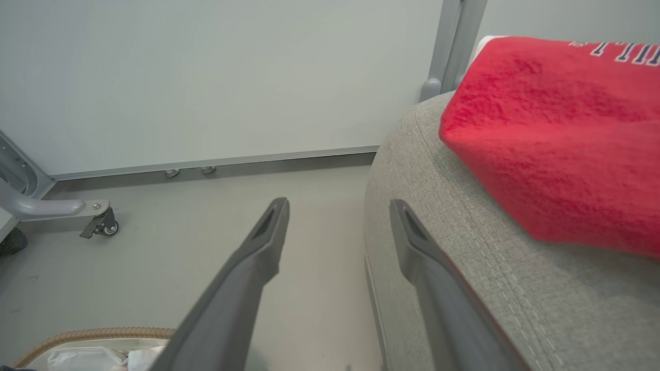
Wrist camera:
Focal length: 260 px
[request] At which pixel can you see the castered metal leg, and how far away, in inches?
[reply] (x=97, y=225), 21in
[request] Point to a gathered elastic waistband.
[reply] I don't see any gathered elastic waistband in this image.
